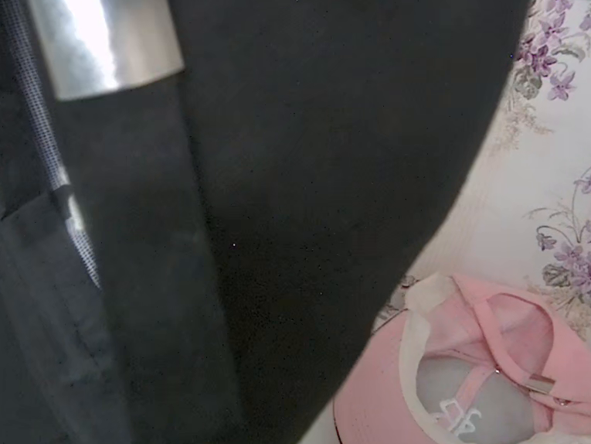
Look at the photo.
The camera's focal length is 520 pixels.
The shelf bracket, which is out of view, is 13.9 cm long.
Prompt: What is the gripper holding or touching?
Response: Can't tell; no gripper clearly visible

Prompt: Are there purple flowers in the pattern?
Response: Yes, on the right

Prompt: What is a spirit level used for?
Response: It checks whether a surface is level or upright.

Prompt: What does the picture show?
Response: A large piece of dark fabric with a shiny silver piece fills most of the view, with a pink cap and a flower-patterned surface on the right.

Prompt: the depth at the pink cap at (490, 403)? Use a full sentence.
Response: From the lens, the pink cap at (490, 403) is about 0.525 m away.

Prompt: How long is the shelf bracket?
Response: 13.9 cm

